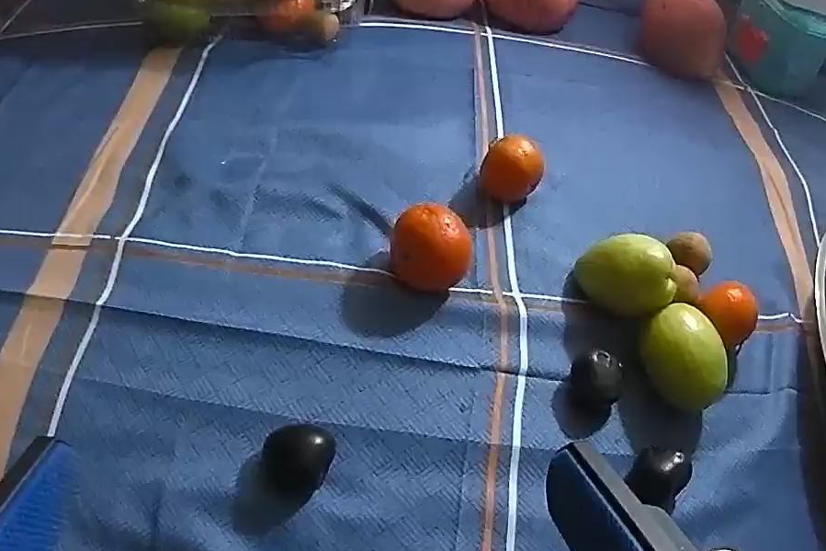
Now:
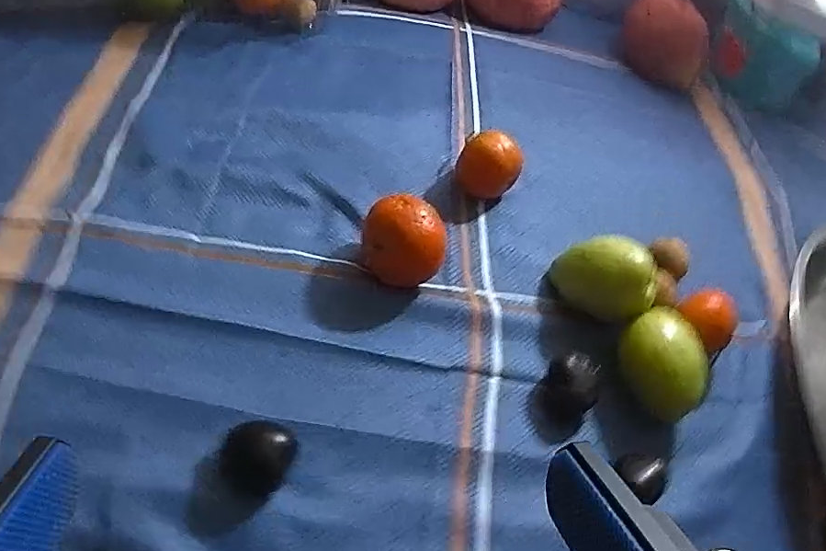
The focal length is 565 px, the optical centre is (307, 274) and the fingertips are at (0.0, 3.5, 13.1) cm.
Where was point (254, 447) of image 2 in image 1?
[294, 449]
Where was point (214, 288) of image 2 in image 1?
[253, 300]
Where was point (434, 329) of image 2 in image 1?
[462, 331]
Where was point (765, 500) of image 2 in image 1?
[793, 489]
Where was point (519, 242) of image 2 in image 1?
[544, 243]
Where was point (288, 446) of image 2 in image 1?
[325, 447]
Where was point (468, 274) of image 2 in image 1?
[494, 276]
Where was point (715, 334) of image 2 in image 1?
[735, 326]
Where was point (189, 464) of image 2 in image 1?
[233, 467]
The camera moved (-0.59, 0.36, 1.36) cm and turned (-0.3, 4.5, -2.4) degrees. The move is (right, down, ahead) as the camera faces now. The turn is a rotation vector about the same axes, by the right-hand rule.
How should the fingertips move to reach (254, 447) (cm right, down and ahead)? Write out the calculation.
Same point in image 1: (294, 449)
Lens distortion: small
With the camera's turn undone = (294, 449) rotated by (0.3, -4.5, 2.4) degrees = (242, 445)
Parallax in x = 242 - 254 = -12 px
Pixels from centre = 242 - 307 = -65 px
Depth = (focal length * move right - pixels from centre * move ahead) / parallax = (565 * (-0.59) - (-65) * 1.36) / (-12) = (-333.35 - (-88.4)) / (-12) = -244.95 / (-12) = 20.4 cm
Right of the camera ≈ -2.0 cm
Down from the camera ≈ 6.5 cm
From the fingertips = (right, down, depth) - fingertips = (-2.0, 6.5, 20.4) - (0.0, 3.5, 13.1) = (-2.0, 3.0, 7.3) cm
Would the fingertips close on that exact spot? no
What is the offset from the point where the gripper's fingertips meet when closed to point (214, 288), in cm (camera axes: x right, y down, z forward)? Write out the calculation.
Same point in image 1: (253, 300)
Lens distortion: small
With the camera's turn undone = (253, 300) rotated by (0.3, -4.5, 2.4) degrees = (207, 294)
Parallax in x = 207 - 214 = -7 px, too small to triangulate
Estimated depth ≈ 25.1 cm
Right of the camera = (x - centre x) * depth / focal length = (214 - 307) * 25.1 / 565 = -4.1 cm
Down from the camera = (y - centre y) * depth / focal length = (288 - 274) * 25.1 / 565 = 0.6 cm
From the fingertips = (right, down, depth) - fingertips = (-4.1, 0.6, 25.1) - (0.0, 3.5, 13.1) = (-4.1, -2.9, 12.0) cm
Would the fingertips close on that exact spot? no
